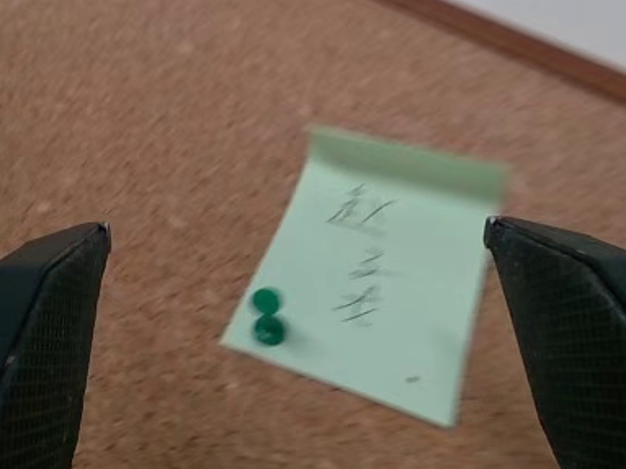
Input: What's the straight distance from the green pushpin at (267,316) over to the spot at pixel (231,337)? Reply in plain English.
Output: 9 millimeters
Input: What's the straight distance from the spot at pixel (510,198) over to the spot at pixel (607,58)? Reply in plain English.
Output: 115 millimeters
Input: What's the straight distance from the spot at pixel (0,309) over to the spot at pixel (201,410)? Reply in plain English.
Output: 70 millimeters
Input: What's the straight distance from the spot at pixel (313,162) over to the spot at pixel (370,432)? Reply in plain English.
Output: 81 millimeters
